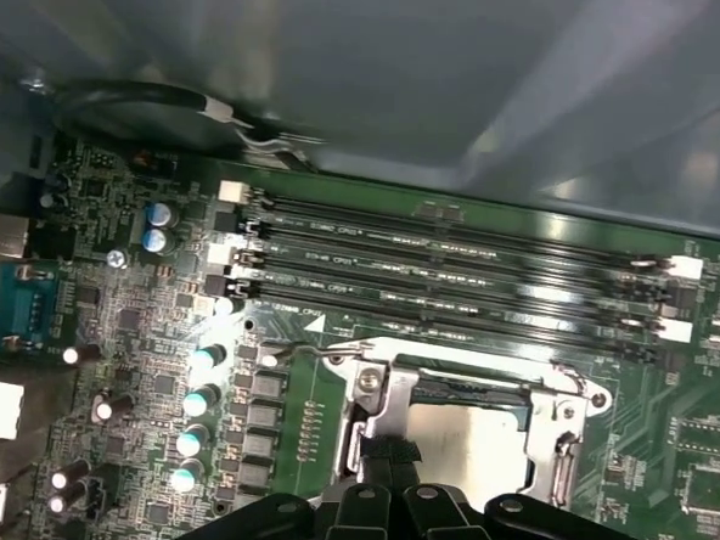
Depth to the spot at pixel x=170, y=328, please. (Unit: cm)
17.2 cm
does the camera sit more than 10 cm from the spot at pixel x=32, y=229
yes
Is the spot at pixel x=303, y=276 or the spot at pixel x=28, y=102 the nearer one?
the spot at pixel x=28, y=102
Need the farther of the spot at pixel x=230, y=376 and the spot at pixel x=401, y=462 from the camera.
the spot at pixel x=230, y=376
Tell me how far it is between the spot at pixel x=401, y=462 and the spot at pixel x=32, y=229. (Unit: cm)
13.5 cm
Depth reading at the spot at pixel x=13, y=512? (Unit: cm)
16.2 cm
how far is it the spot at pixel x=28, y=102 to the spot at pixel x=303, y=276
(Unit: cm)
9.3 cm
